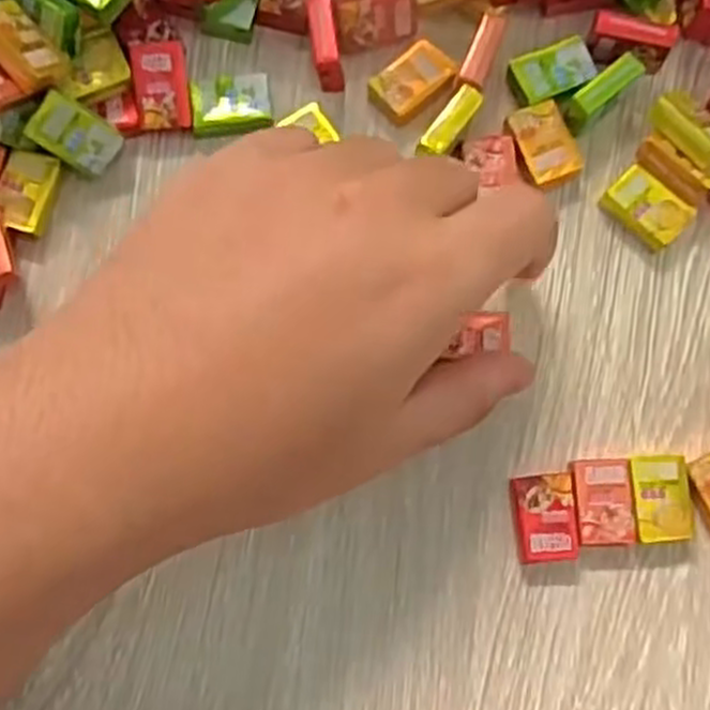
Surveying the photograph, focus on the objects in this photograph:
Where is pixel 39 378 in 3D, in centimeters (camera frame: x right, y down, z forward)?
(-6.8, 0.5, 17.8)

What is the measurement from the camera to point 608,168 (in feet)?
0.92

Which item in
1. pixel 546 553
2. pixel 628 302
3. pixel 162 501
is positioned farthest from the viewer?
pixel 628 302

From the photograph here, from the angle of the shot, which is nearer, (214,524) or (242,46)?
(214,524)

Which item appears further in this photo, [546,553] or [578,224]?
[578,224]

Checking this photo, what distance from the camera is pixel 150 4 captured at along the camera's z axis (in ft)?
0.91

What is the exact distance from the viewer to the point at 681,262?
27.3 centimetres

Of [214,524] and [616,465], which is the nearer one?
[214,524]

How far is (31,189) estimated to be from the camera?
266 mm

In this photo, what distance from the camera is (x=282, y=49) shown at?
28.7 cm

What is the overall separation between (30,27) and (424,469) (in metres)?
0.18

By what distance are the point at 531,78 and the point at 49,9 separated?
15.0cm

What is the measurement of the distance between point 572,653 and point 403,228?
0.14 meters

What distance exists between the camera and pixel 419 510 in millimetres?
253

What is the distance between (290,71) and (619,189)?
11.5cm

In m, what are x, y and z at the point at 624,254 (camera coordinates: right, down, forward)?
(0.087, -0.032, 0.273)

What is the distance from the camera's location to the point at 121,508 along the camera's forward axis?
17.2 cm

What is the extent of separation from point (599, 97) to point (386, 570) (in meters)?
0.16

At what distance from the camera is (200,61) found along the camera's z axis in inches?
11.29

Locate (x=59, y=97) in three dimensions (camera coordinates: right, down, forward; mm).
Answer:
(-90, -78, 257)

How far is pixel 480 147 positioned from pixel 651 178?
0.181ft

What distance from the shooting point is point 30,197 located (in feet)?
0.88

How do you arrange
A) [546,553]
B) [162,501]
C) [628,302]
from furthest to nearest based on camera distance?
[628,302]
[546,553]
[162,501]
